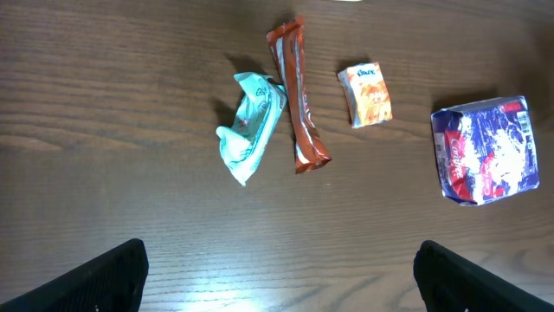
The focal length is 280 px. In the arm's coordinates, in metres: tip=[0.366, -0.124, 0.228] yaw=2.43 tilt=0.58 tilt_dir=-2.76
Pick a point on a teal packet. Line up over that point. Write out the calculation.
Teal packet: at (245, 138)
Going straight down, the gripper lands at: (217, 196)
Offset right in the picture ≈ 0.022 m
Offset up in the picture ≈ 0.061 m
Picture right, in the arm's axes = (cos(yaw), sin(yaw)) = (cos(2.43), sin(2.43)) = (-0.757, 0.653)
Picture up, in the arm's axes = (-sin(yaw), cos(yaw)) = (-0.653, -0.757)
Move = offset right × picture right + offset up × picture up = 0.022 × (-0.757, 0.653) + 0.061 × (-0.653, -0.757) = (-0.056, -0.032) m
Goal = tip + move = (0.366, -0.124) + (-0.056, -0.032) = (0.310, -0.156) m
Length of the move = √((-0.056)² + (-0.032)²) = 0.064 m
Already lined up (within 0.02 m)? 0.064 ≥ 0.02, so no
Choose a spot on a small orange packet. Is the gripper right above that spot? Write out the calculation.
Small orange packet: at (360, 78)
Going straight down, the gripper lands at: (217, 196)
Offset right in the picture ≈ 0.161 m
Offset up in the picture ≈ 0.141 m
Picture right, in the arm's axes = (cos(yaw), sin(yaw)) = (cos(2.43), sin(2.43)) = (-0.757, 0.653)
Picture up, in the arm's axes = (-sin(yaw), cos(yaw)) = (-0.653, -0.757)
Move = offset right × picture right + offset up × picture up = 0.161 × (-0.757, 0.653) + 0.141 × (-0.653, -0.757) = (-0.214, -0.002) m
Goal = tip + move = (0.366, -0.124) + (-0.214, -0.002) = (0.152, -0.126) m
Length of the move = √((-0.214)² + (-0.002)²) = 0.214 m
Lined up (within 0.02 m)? 0.214 ≥ 0.02, so no
